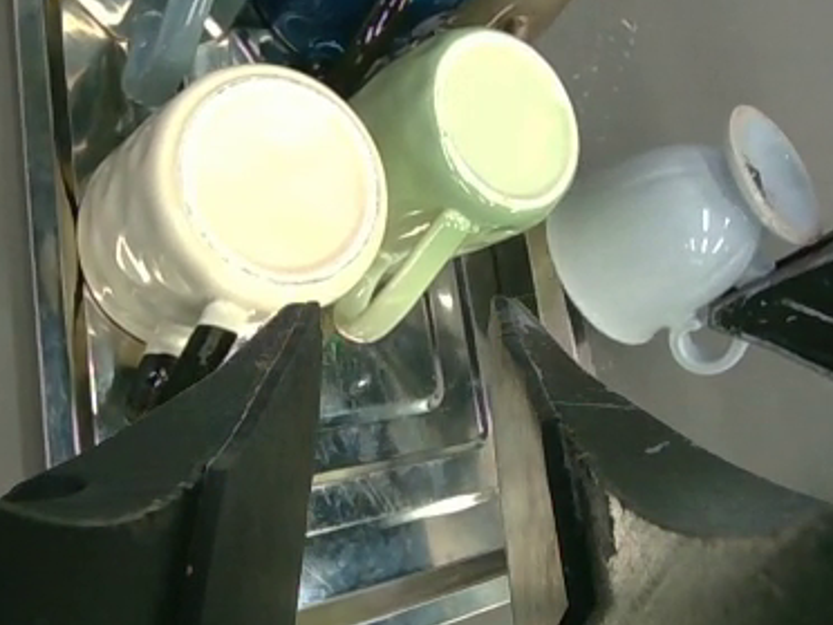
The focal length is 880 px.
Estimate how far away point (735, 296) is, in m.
0.379
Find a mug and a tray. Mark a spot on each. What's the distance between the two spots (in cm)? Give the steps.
Mug: at (466, 117), depth ≈ 32.2 cm
Tray: at (401, 520), depth ≈ 36.7 cm
Gap in the image plane ≈ 16.6 cm
Depth gap = 36.7 − 32.2 = 4.5 cm
Straight-line distance = √(gap in the image plane² + depth gap²) = √(16.6² + 4.5²) = 17.2 cm
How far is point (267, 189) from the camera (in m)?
0.273
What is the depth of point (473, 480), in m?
0.392
